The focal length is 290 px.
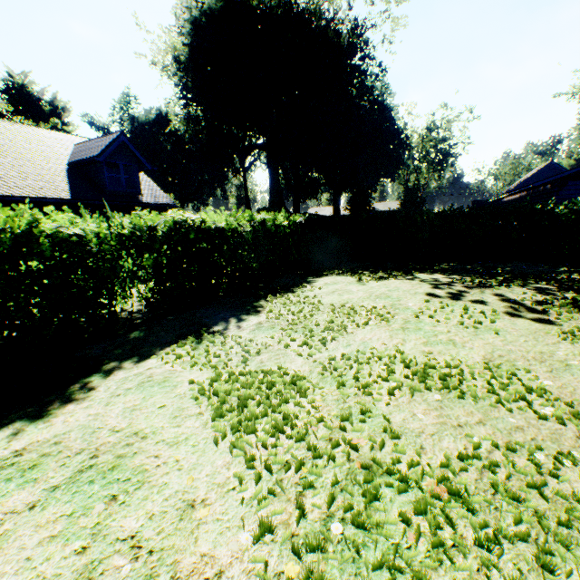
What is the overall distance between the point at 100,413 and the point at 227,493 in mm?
1899

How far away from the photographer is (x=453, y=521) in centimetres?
186

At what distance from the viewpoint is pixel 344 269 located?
11.9m

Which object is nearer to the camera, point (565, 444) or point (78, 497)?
point (78, 497)

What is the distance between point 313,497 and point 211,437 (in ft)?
3.75

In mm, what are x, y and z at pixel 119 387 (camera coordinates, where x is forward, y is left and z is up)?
(3680, 2168, -1236)

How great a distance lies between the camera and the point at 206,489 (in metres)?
2.18

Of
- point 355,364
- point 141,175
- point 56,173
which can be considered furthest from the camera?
point 141,175

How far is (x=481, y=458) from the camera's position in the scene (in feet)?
8.04

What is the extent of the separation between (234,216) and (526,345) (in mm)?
8320

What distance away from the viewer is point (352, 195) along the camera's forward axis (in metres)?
24.0

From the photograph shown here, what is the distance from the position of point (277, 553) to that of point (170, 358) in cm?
330

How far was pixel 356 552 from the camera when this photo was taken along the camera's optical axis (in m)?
1.72

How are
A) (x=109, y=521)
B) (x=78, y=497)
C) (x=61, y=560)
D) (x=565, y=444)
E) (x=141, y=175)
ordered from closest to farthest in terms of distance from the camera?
(x=61, y=560)
(x=109, y=521)
(x=78, y=497)
(x=565, y=444)
(x=141, y=175)

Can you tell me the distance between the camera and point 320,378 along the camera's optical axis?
13.3 feet

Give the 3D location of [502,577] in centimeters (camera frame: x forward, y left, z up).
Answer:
(165, -121, -164)

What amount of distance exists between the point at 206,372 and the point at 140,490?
76.9 inches

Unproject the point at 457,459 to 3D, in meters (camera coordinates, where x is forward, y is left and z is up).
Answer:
(2.46, -1.42, -1.44)

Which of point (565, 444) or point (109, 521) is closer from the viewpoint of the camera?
point (109, 521)

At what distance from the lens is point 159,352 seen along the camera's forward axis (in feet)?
15.5

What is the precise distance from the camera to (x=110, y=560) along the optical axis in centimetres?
179

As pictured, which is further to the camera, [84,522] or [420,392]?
[420,392]

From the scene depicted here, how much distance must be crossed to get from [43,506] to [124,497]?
23.7 inches
